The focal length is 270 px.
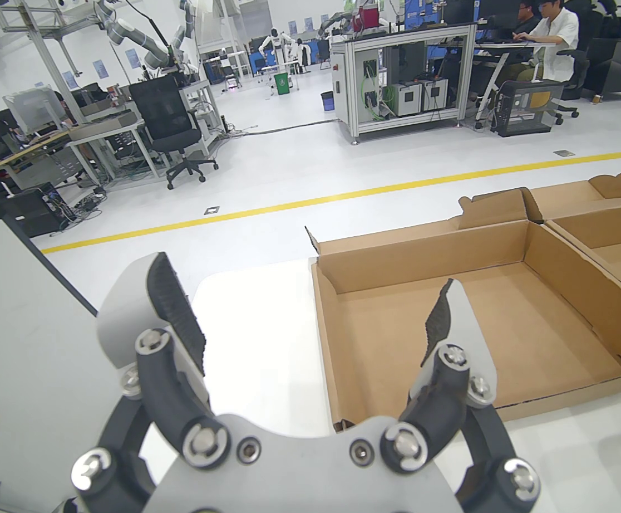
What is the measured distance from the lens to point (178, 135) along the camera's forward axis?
9.064ft

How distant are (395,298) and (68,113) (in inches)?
194.13

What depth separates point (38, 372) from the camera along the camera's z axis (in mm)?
377

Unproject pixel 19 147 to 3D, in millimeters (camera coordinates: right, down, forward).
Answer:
(-3111, -1169, 2565)

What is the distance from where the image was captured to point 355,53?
2643 mm

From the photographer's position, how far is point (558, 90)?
7.806ft

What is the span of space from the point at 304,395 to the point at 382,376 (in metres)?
0.093

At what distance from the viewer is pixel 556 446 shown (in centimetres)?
21.6

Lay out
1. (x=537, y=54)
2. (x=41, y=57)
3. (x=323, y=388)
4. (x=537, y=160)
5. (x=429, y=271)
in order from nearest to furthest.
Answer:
1. (x=323, y=388)
2. (x=429, y=271)
3. (x=537, y=160)
4. (x=537, y=54)
5. (x=41, y=57)

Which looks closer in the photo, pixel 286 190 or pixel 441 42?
pixel 286 190

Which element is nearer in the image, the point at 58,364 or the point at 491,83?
the point at 58,364

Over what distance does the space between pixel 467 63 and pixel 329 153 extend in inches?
66.66

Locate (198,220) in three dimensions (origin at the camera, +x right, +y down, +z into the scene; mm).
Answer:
(-942, -306, 2222)

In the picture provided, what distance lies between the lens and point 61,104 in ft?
10.796

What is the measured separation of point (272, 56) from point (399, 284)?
24.103ft

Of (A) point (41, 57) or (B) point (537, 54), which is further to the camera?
(A) point (41, 57)

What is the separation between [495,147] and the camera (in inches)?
94.99

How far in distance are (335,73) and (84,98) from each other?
352.9 cm

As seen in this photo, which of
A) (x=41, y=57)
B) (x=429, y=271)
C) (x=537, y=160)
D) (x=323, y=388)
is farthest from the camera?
(x=41, y=57)

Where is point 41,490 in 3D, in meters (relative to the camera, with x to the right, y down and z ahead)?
(-0.405, 0.351, 0.329)

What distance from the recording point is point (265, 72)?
6255 mm

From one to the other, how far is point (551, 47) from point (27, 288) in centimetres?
393.0

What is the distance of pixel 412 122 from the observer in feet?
9.724
